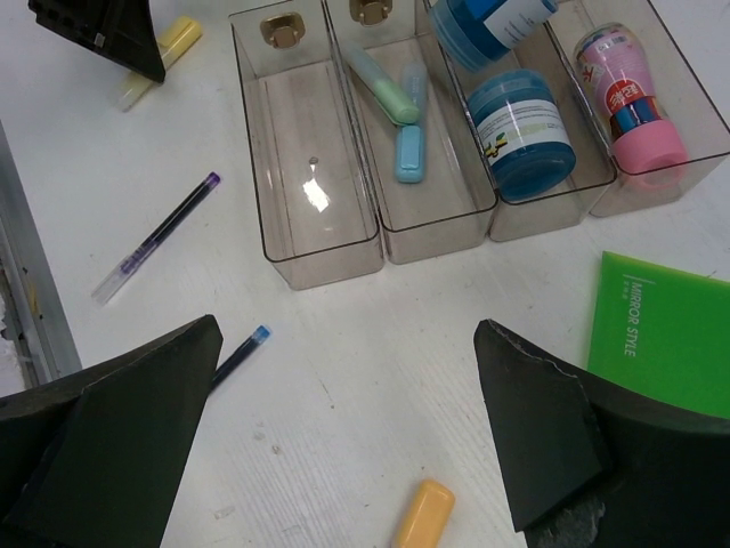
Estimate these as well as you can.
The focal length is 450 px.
side offset the blue-lidded jar near (x=513, y=109) - right by 10.6 centimeters
gripper lateral delta to the pink bottle - right by 19.2 centimeters
